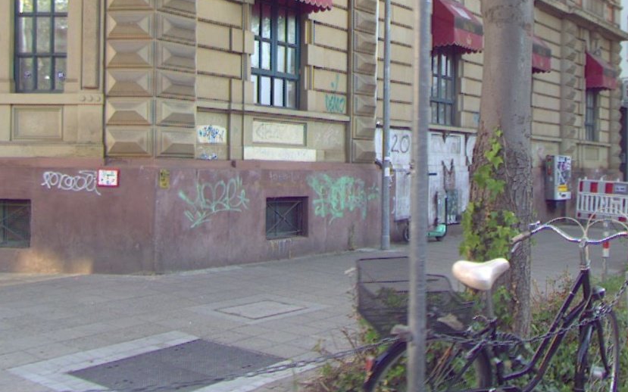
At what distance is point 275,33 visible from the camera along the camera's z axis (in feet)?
34.6

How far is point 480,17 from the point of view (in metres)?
4.62

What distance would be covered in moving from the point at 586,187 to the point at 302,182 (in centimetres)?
1030

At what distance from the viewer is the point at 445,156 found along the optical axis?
14.3 m

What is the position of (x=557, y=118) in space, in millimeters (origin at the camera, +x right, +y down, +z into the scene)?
(6124, -1890, 18860)

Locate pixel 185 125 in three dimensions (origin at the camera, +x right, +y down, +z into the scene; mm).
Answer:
(-1560, -822, 8945)

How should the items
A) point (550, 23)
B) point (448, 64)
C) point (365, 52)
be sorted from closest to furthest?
1. point (365, 52)
2. point (448, 64)
3. point (550, 23)

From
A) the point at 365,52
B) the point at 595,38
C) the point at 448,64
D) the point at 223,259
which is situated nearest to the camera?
the point at 223,259

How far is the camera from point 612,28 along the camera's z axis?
69.9 ft

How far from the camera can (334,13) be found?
448 inches

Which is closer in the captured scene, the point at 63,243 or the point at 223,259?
the point at 63,243

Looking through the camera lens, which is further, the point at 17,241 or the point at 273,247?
the point at 273,247

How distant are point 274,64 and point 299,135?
41.4 inches

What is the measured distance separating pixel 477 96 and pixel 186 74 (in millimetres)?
4980

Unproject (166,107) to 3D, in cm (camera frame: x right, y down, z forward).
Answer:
(-172, -99, 856)

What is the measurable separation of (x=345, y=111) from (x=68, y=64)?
179 inches

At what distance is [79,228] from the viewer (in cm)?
853

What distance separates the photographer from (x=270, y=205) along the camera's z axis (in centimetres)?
1041

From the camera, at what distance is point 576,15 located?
63.7 ft

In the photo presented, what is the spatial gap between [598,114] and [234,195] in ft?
49.8

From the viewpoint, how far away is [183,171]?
28.8 ft

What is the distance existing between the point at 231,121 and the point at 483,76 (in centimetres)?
549

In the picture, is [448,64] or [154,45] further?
[448,64]
